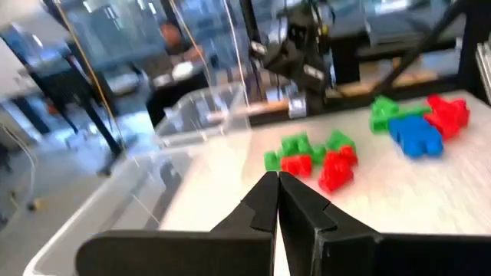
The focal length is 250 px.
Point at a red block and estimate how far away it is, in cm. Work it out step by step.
Location: (295, 164)
Endpoints: (281, 165), (311, 165)
Span in pixels = 311 − 281 = 30 px
Actual span ≈ 6.3 cm
Distance from the camera = focal length × actual span ÷ span in pixels = 250 × 6.3 ÷ 30 = 52.5 cm
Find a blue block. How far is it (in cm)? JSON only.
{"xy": [418, 137], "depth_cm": 46.6}
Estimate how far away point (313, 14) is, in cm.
50.3
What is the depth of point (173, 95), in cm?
217.6
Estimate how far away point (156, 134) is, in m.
0.537
